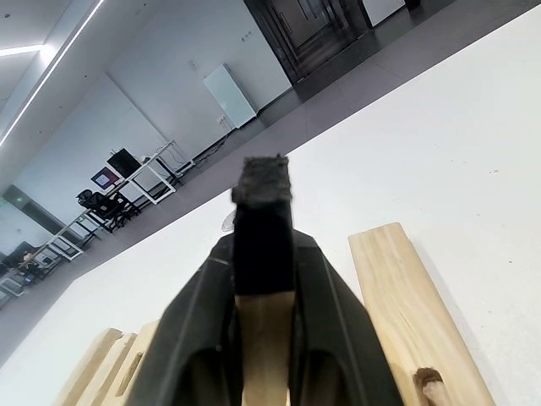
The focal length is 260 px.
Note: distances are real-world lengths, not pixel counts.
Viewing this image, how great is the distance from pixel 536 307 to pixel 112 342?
0.36 metres

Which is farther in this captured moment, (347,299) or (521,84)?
(521,84)

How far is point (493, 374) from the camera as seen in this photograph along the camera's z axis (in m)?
0.11

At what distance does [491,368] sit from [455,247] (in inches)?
2.86

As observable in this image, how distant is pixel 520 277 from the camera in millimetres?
127

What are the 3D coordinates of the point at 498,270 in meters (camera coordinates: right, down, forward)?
(0.122, 0.028, 0.136)

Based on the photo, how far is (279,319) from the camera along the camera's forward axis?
6.6 centimetres

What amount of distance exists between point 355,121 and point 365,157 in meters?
0.13

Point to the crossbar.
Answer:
(263, 221)

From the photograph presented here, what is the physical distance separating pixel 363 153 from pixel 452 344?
24.5cm

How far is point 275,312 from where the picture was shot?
0.214 feet

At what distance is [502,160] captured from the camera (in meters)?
0.19

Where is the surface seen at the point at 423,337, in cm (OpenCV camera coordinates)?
(7.0, 5.4, 11.7)

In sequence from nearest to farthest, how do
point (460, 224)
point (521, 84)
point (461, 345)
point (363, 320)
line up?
point (363, 320)
point (461, 345)
point (460, 224)
point (521, 84)

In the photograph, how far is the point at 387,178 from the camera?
0.25 m

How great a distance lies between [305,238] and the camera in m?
0.08

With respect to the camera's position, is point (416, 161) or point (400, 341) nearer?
point (400, 341)

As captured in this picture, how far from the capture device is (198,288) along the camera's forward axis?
6.6 cm
